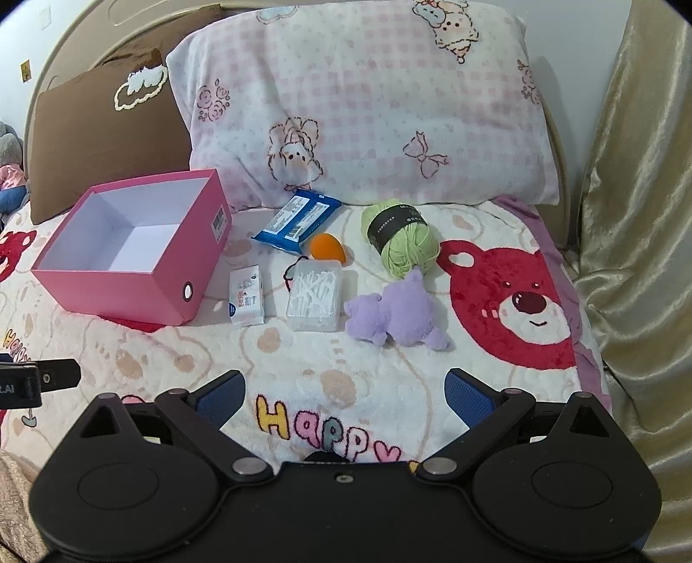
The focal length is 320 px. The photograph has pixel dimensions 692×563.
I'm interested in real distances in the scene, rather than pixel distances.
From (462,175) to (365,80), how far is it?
21.9 cm

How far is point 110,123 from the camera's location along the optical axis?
48.4cm

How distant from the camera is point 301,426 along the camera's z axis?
0.997ft

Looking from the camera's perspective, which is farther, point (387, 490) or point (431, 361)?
point (431, 361)

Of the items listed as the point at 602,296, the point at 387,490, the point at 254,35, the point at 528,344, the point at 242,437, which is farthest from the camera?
the point at 602,296

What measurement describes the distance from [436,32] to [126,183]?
57.6 cm

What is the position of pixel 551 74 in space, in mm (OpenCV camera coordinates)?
(463, -506, 474)

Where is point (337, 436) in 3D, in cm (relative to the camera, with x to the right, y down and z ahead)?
(-0.7, 13.4, 30.1)

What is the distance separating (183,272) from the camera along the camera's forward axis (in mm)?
361

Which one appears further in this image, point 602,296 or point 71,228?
point 602,296

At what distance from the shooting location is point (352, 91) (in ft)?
1.427

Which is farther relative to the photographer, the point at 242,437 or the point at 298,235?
the point at 298,235

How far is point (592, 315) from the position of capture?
0.601 metres

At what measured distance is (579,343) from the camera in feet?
1.124

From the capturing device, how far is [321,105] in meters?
0.449

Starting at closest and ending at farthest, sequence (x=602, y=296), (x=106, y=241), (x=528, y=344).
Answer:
1. (x=528, y=344)
2. (x=106, y=241)
3. (x=602, y=296)

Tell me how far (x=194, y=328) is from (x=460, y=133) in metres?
0.488

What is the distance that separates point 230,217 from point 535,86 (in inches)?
22.49

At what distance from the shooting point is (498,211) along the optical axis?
491 millimetres

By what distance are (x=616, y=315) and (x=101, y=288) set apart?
3.100 feet

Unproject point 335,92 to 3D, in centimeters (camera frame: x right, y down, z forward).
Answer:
(-1.3, -33.1, 43.8)

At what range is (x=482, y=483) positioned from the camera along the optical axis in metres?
0.050

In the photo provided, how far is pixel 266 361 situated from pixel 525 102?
567 mm
